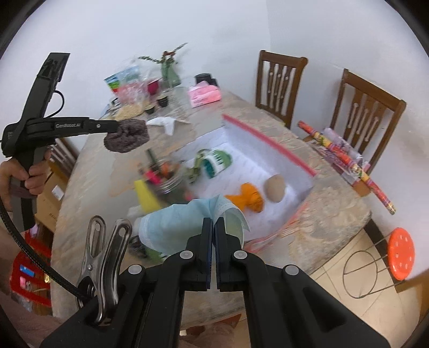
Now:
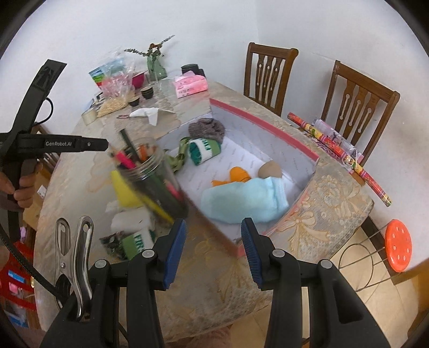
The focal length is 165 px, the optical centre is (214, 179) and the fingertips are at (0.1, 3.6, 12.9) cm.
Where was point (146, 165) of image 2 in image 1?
[170, 181]
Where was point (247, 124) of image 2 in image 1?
[255, 139]
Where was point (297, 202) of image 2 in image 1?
[296, 212]
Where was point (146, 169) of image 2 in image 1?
[170, 185]
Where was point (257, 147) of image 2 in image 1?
[265, 160]
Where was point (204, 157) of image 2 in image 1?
[217, 171]
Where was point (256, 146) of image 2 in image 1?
[264, 159]
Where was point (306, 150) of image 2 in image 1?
[306, 167]
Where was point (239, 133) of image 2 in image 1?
[249, 146]
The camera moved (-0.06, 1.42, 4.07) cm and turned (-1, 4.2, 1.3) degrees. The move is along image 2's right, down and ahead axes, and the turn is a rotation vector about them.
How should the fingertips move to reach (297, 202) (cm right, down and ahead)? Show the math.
In image 1: (296, 212)
Lens distortion: too large to triangulate
Depth ~ 19.5 cm
Right of the camera ~ 10.7 cm
Down from the camera ~ 3.0 cm
From the fingertips = (right, down, depth) - fingertips = (10.7, 3.0, 19.5) - (0.1, 3.6, 12.9) = (10.6, -0.6, 6.6) cm
If I closed now, would that point be between the fingertips? no
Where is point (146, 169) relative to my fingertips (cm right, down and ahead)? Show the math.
In image 1: (170, 185)
Lens distortion: small
With the camera's turn undone = (170, 185) rotated by (1, -4.2, -1.3) degrees = (157, 183)
Parallax in y = 183 - 169 = 14 px
Pixels from centre = 183 - 179 = 4 px
Depth = (focal length * move down - pixels from centre * move ahead) / parallax = (165 * 1.42 - 4 * 4.07) / 14 = (234.3 - 16.28) / 14 = 218.02 / 14 = 15.6 cm
Right of the camera ~ -6.8 cm
Down from the camera ~ -1.1 cm
From the fingertips = (right, down, depth) - fingertips = (-6.8, -1.1, 15.6) - (0.1, 3.6, 12.9) = (-6.9, -4.7, 2.7) cm
If I closed now, would that point be between the fingertips? no
